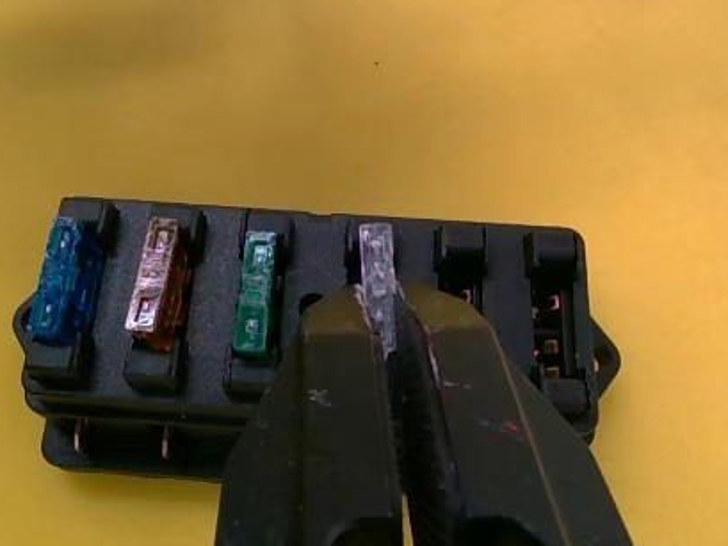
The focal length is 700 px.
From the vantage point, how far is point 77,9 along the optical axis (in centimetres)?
16.3

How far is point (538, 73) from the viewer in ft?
0.548

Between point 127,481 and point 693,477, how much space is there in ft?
0.346

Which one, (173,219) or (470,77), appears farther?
(470,77)

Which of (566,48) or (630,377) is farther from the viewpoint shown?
(566,48)

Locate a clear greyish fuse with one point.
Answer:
(376, 267)

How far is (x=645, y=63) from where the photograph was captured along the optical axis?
170 mm

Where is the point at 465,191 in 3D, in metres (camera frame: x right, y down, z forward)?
(0.022, -0.018, 0.155)

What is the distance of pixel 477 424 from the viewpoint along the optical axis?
0.223ft

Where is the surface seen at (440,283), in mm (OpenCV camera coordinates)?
(13, 2, 126)

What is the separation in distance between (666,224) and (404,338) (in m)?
0.092

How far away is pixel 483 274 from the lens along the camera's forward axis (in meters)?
0.126

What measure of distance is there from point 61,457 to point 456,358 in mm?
82

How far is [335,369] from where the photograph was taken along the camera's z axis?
0.241ft

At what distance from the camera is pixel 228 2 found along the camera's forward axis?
167mm

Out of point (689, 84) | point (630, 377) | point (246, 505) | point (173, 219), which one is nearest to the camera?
point (246, 505)

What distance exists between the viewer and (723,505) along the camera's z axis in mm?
136

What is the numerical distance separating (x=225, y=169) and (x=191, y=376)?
5.4 cm
